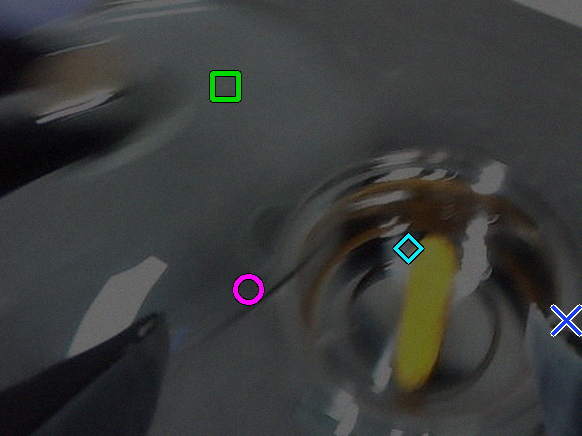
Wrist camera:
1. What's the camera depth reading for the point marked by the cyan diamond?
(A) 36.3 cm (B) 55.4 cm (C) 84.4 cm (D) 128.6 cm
B
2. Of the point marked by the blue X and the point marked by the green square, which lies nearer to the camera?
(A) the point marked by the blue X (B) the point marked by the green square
A
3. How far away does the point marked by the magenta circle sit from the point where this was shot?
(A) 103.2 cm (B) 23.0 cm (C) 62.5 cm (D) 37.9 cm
C
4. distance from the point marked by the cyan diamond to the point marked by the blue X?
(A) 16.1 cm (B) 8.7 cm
A
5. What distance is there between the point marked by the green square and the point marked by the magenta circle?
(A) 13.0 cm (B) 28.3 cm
B
